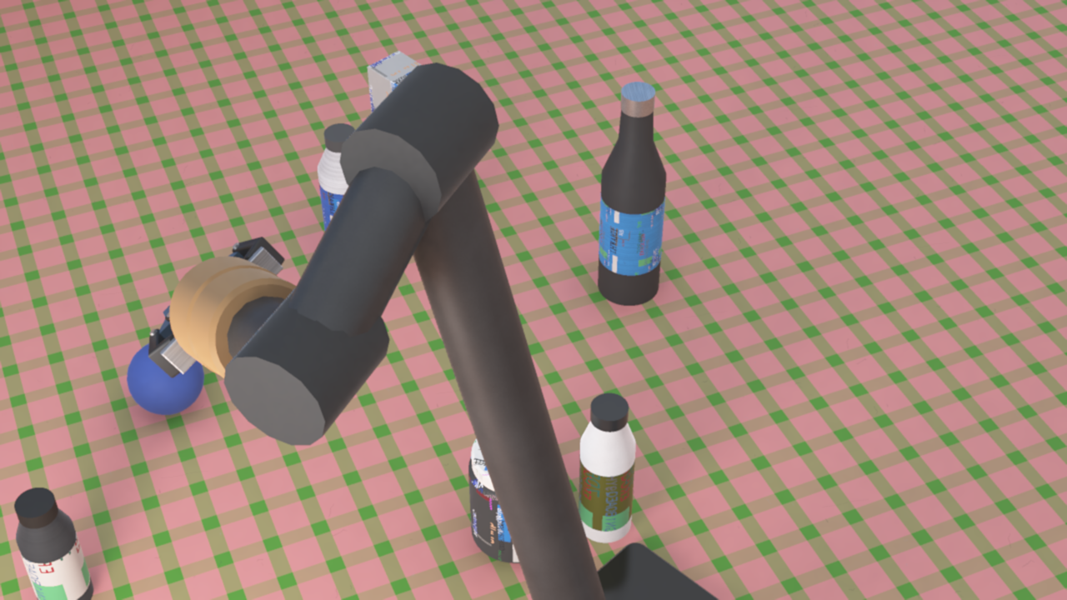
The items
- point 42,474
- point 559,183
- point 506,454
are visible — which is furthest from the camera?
point 559,183

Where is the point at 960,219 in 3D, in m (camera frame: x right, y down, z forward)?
(0.439, -0.083, 1.602)

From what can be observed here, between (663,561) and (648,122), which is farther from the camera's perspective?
(648,122)

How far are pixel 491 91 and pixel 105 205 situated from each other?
0.446 metres

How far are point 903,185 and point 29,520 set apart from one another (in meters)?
0.945

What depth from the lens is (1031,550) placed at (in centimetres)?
129.0

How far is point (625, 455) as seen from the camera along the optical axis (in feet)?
4.042

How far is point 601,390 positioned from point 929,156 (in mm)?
504

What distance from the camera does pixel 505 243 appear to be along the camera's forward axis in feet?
5.172

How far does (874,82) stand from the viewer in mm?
1779

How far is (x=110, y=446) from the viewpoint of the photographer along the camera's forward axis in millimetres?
1378

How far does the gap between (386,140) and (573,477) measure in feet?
2.044

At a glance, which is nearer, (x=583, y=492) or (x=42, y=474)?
(x=583, y=492)

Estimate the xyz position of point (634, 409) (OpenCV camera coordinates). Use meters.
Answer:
(0.091, 0.099, 1.408)

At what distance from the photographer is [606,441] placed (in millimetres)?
1222

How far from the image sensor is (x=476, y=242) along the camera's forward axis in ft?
2.749

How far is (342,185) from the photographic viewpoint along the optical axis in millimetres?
1498
